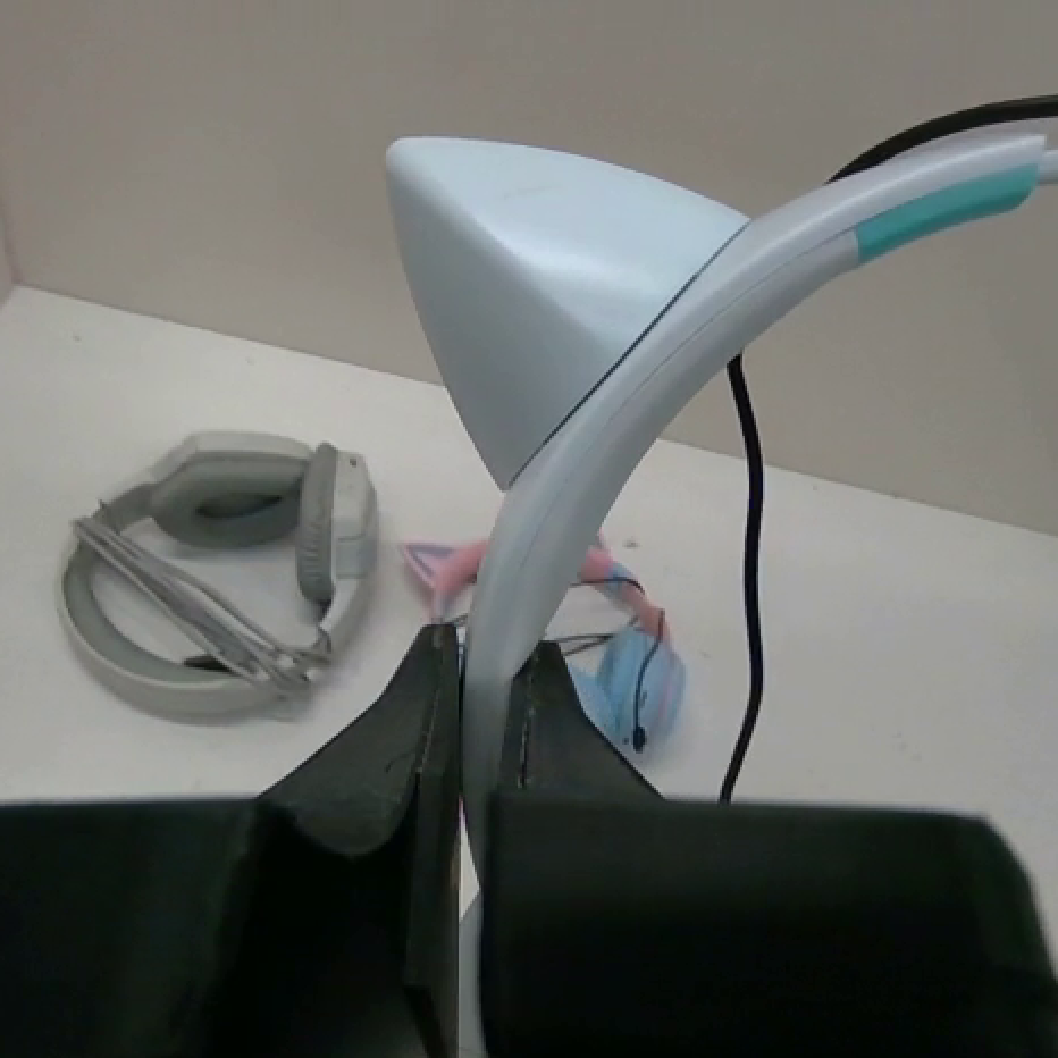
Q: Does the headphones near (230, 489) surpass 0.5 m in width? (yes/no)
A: No.
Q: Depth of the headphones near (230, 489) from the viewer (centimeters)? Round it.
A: 61
